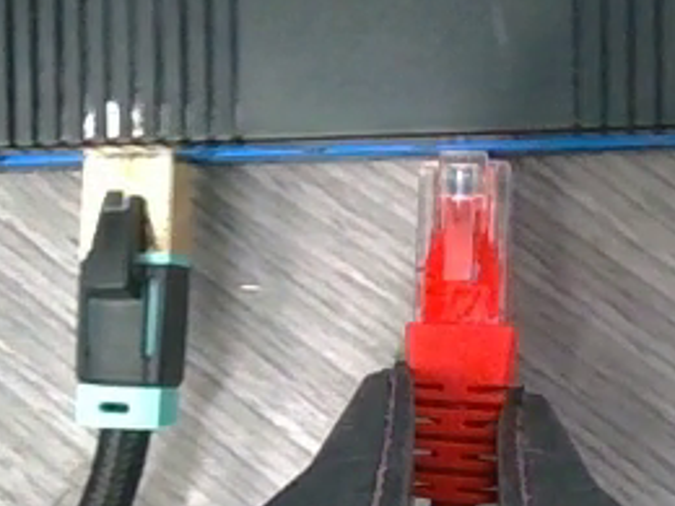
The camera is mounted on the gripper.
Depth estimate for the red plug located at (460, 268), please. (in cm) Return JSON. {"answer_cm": 13.6}
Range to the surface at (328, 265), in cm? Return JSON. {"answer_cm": 15.9}
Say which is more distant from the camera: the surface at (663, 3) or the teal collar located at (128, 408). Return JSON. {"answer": "teal collar located at (128, 408)"}
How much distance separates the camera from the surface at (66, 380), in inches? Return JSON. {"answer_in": 6.6}
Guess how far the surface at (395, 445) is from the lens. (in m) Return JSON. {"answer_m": 0.118}
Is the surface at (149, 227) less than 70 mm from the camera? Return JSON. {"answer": false}
